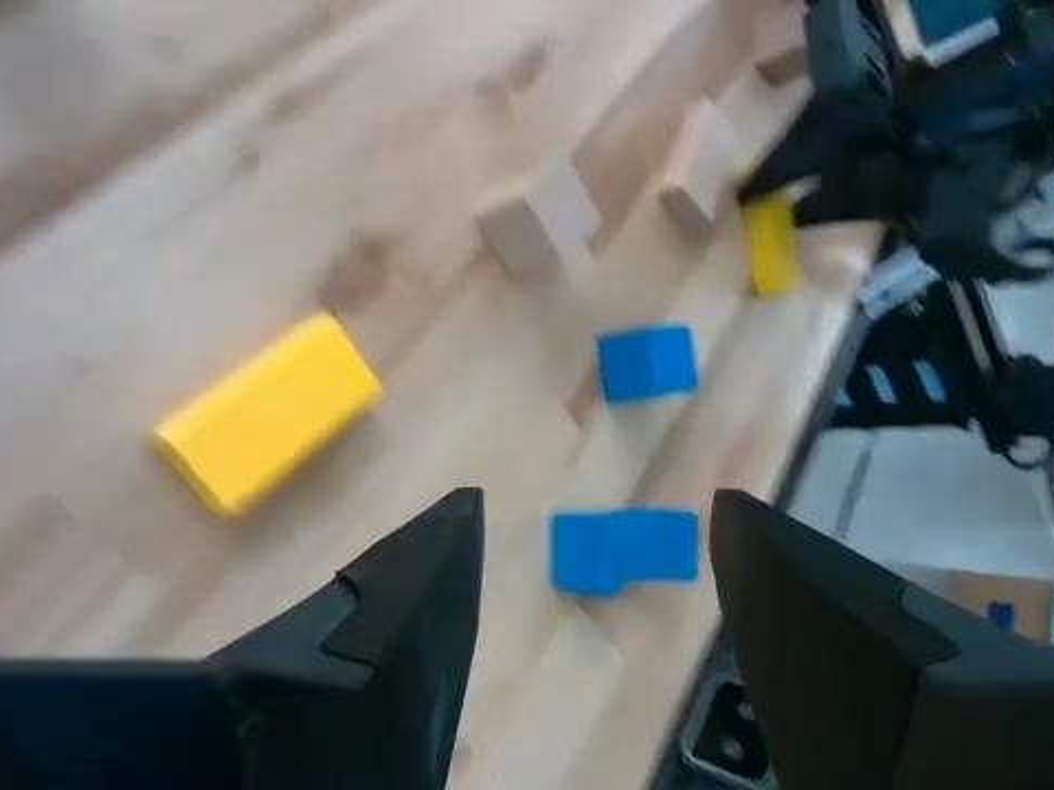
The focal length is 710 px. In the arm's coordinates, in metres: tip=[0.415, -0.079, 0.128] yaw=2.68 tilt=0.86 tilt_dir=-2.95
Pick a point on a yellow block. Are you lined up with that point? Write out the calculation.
Yellow block: pixel (236, 439)
Spot straight below the gripper: (259, 512)
Gap right in the image ≈ -0.013 m
Gap up in the image ≈ 0.020 m
Image right, in the arm's axes = (cos(yaw), sin(yaw)) = (cos(2.68), sin(2.68)) = (-0.895, 0.445)
Image up, in the arm's axes = (-sin(yaw), cos(yaw)) = (-0.445, -0.895)
Move = gap right · image right + gap up · image up = -0.013 · (-0.895, 0.445) + 0.020 · (-0.445, -0.895) = (0.003, -0.024) m
New position = tip + move = (0.415, -0.079) + (0.003, -0.024) = (0.418, -0.103) m
Length of the move = √(0.003² + (-0.024)²) = 0.024 m
Lined up (within 0.02 m)? 0.024 ≥ 0.02, so no
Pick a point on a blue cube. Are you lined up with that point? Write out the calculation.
Blue cube: pixel (651, 352)
Spot straight below the gripper: (259, 512)
Gap right in the image ≈ 0.150 m
Gap up in the image ≈ 0.065 m
Image right, in the arm's axes = (cos(yaw), sin(yaw)) = (cos(2.68), sin(2.68)) = (-0.895, 0.445)
Image up, in the arm's axes = (-sin(yaw), cos(yaw)) = (-0.445, -0.895)
Move = gap right · image right + gap up · image up = 0.150 · (-0.895, 0.445) + 0.065 · (-0.445, -0.895) = (-0.163, 0.009) m
New position = tip + move = (0.415, -0.079) + (-0.163, 0.009) = (0.252, -0.070) m
Length of the move = √((-0.163)² + 0.009²) = 0.163 m
Lined up (within 0.02 m)? 0.163 ≥ 0.02, so no
